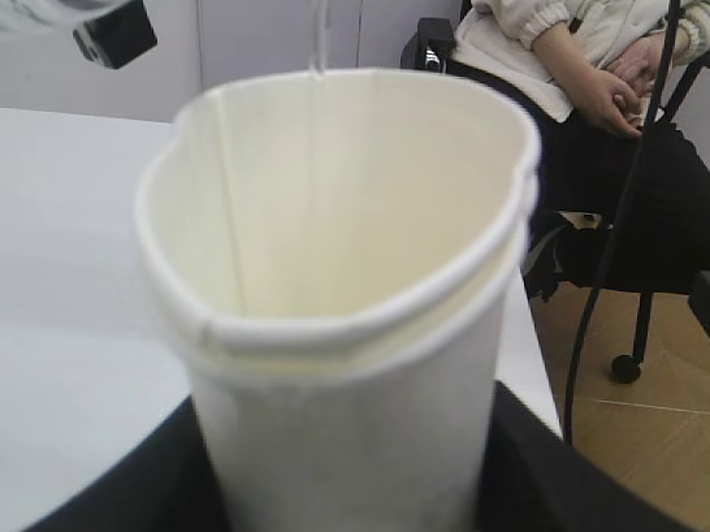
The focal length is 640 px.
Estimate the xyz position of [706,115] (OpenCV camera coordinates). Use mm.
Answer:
(902, -387, 1667)

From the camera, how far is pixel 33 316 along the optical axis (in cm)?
35.9

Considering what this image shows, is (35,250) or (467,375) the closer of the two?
(467,375)

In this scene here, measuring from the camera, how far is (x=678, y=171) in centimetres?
108.9

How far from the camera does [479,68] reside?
119.6cm

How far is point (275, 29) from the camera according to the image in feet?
4.897

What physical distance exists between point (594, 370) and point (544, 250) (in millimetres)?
273

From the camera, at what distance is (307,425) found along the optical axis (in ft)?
0.249

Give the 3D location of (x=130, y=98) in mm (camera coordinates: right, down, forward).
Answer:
(-398, -298, 1131)

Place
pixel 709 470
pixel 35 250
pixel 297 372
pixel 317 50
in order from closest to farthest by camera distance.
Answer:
1. pixel 297 372
2. pixel 35 250
3. pixel 709 470
4. pixel 317 50

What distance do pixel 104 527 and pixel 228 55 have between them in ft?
5.109

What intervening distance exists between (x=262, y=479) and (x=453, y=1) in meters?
1.505

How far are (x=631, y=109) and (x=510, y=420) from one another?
3.692 feet

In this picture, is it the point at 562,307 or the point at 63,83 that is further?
the point at 562,307

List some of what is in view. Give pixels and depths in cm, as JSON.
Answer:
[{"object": "seated person", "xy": [592, 73], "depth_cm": 109.6}, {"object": "wooden floor", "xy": [670, 450], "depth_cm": 119.9}, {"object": "cup", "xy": [345, 359], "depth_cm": 7.2}]

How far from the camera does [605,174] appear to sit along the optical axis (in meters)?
1.157

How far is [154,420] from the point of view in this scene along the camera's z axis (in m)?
0.302

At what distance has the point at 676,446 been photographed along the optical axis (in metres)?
1.209
